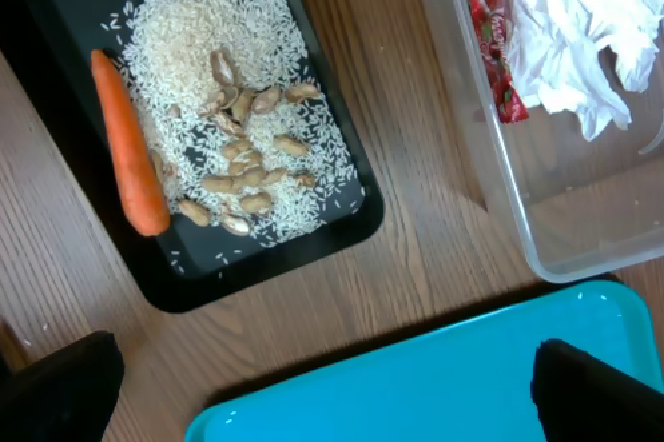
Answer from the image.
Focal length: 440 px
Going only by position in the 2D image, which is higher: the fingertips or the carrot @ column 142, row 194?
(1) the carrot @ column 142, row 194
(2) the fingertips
1
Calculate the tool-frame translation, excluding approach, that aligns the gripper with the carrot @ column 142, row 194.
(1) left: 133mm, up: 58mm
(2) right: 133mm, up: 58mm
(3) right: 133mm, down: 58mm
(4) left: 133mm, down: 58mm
4
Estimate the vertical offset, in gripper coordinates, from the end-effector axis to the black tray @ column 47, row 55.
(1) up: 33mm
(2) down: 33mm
1
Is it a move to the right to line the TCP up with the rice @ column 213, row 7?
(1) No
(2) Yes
1
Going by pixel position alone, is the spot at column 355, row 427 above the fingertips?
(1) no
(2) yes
1
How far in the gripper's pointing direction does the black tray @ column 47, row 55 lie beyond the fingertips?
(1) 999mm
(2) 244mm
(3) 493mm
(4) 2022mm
2
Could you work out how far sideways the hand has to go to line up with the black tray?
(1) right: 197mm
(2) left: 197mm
2
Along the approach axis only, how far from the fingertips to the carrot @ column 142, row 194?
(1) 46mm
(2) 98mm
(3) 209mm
3
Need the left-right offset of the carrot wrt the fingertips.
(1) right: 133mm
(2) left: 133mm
2
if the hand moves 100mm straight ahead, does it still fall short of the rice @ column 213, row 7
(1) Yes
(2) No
1
